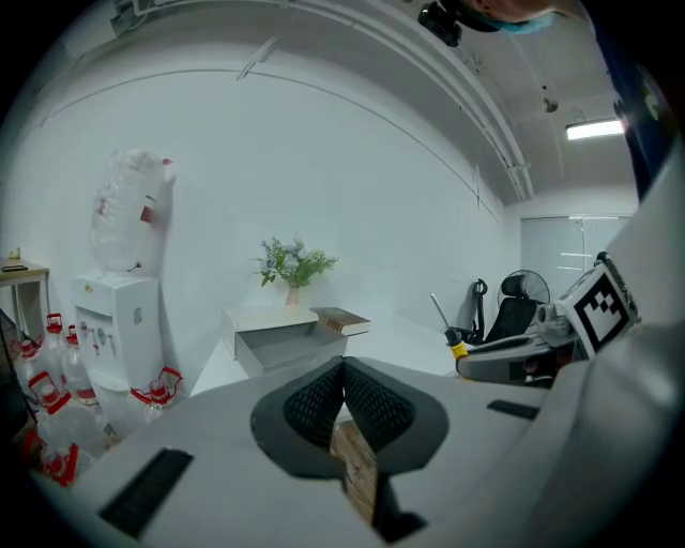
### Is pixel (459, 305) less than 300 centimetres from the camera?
yes

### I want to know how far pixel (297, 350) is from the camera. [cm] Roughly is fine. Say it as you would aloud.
forty centimetres

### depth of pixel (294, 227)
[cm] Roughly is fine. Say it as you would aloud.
seventy-seven centimetres

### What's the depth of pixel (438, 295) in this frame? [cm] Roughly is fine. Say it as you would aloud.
one hundred twenty-eight centimetres

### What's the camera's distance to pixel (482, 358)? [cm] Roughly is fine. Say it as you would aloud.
thirteen centimetres

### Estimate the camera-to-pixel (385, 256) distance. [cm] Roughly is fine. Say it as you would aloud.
one hundred one centimetres

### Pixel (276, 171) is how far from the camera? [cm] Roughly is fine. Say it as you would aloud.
seventy-one centimetres

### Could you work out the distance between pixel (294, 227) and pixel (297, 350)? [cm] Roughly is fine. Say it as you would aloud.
fifty-nine centimetres

